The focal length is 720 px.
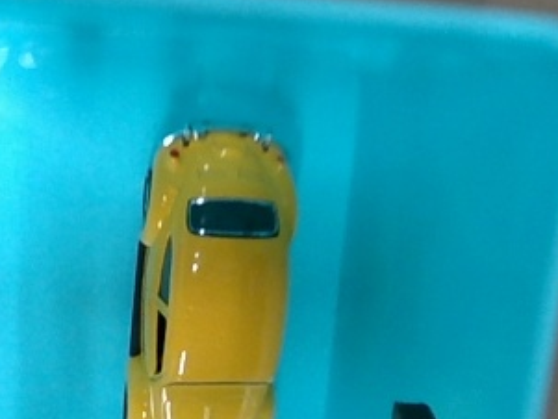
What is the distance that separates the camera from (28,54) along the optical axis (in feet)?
0.621

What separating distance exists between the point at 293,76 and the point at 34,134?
0.076 meters

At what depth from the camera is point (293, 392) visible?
0.766 feet

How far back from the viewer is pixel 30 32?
0.188 meters

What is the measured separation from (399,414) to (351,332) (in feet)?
0.245

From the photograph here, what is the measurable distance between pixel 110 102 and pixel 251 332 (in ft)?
0.242

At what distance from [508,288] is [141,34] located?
0.115 metres

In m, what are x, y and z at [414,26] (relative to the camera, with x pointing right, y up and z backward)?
(0.033, 0.044, -0.173)

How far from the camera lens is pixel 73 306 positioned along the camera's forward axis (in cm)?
21.1

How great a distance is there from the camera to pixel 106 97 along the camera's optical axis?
197 mm

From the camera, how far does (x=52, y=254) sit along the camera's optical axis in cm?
20.5

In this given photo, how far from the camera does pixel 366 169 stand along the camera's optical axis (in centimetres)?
21.5

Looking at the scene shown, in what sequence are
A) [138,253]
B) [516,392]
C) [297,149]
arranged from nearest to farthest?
[516,392], [138,253], [297,149]

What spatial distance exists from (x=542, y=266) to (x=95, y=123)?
0.120 meters

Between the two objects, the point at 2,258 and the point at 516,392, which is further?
the point at 2,258

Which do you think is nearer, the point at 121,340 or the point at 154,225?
the point at 154,225

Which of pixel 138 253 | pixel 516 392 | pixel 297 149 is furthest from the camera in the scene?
pixel 297 149

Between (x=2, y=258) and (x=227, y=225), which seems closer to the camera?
(x=227, y=225)

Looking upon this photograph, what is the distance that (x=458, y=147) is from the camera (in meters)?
0.184

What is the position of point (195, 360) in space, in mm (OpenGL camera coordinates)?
(-22, -38, -188)

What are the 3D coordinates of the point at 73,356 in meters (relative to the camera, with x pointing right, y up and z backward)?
(-0.062, -0.044, -0.216)

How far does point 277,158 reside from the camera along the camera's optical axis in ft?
0.607

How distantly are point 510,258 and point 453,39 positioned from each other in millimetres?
53
